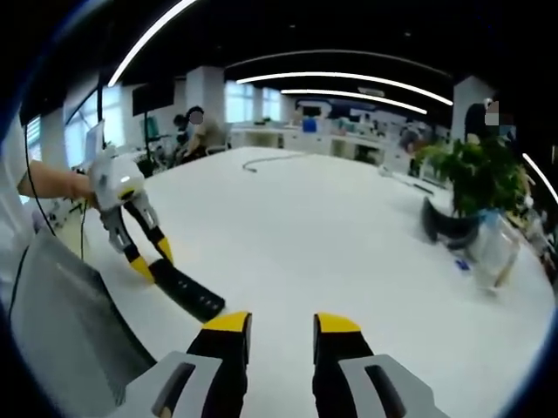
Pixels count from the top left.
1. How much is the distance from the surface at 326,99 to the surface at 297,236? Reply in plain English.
Around 5.191 m.
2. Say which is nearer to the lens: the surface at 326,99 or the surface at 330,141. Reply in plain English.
The closer one is the surface at 330,141.
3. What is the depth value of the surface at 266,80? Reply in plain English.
It's about 3.996 m away.
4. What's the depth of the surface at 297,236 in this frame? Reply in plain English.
Looks like 0.356 m.
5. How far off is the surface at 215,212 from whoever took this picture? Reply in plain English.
Its depth is about 0.432 m.
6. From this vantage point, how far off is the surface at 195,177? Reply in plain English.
0.675 m or so.
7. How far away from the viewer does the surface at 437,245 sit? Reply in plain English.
That's 0.324 m.
